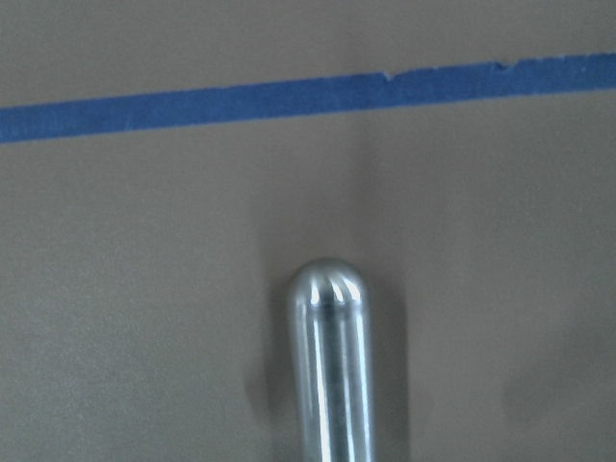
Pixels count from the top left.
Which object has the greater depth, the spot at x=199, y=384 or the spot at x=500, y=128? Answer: The spot at x=199, y=384.
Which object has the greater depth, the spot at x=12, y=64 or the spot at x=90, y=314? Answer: The spot at x=90, y=314.
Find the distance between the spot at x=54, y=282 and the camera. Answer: About 0.143 meters.
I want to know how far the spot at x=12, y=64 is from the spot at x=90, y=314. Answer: About 0.078 meters.
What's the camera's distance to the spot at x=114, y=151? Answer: About 0.131 meters.
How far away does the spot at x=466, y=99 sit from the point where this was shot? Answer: About 0.126 meters.
